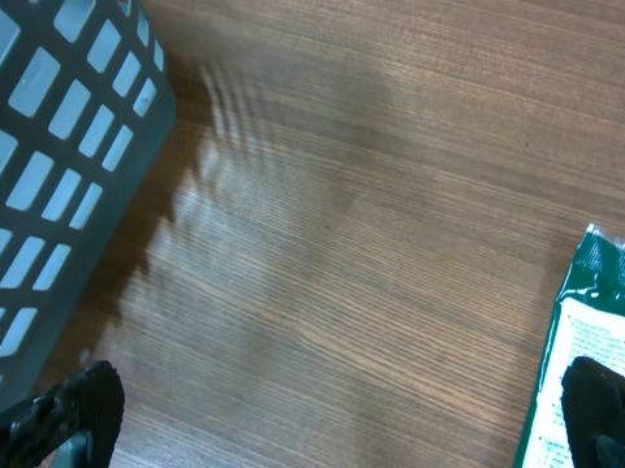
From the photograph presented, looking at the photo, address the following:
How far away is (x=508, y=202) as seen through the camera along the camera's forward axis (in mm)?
259

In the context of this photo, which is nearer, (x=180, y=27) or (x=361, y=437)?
(x=361, y=437)

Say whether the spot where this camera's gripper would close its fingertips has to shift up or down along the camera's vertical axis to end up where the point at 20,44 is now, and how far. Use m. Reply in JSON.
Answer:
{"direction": "up", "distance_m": 0.106}

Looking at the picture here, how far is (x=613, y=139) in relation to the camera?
25.8 cm

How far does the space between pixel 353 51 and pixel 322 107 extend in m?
0.05

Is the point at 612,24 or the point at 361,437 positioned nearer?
the point at 361,437

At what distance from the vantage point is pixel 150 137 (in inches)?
11.09

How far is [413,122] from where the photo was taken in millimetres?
282

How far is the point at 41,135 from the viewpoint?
193 mm

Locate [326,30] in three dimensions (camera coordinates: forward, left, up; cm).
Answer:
(31.0, -1.0, 15.0)

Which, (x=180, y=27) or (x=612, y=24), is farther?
(x=180, y=27)

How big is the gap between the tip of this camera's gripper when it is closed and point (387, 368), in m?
0.16

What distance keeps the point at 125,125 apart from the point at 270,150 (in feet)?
0.29

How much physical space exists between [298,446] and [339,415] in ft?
0.10

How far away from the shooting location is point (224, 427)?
9.98 inches

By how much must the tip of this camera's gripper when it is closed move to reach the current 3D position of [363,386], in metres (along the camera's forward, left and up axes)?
(0.152, -0.024, -0.056)

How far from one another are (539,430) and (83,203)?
0.897 ft

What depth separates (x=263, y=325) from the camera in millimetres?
264

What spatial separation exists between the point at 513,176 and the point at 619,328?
4.23 inches

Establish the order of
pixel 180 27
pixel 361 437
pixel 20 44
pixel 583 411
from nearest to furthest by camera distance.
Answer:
pixel 583 411 → pixel 20 44 → pixel 361 437 → pixel 180 27

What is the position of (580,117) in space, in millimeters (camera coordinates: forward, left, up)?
(265, -177, 77)

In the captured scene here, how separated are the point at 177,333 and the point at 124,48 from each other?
16.5cm

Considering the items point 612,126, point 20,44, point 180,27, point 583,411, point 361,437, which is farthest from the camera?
point 180,27

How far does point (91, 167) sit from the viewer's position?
233 mm

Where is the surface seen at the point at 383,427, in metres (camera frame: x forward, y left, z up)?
(0.240, -0.041, -0.111)

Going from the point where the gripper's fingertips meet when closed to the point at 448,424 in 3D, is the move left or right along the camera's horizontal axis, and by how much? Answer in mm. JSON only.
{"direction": "right", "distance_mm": 71}

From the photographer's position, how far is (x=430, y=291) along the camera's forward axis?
0.25 meters
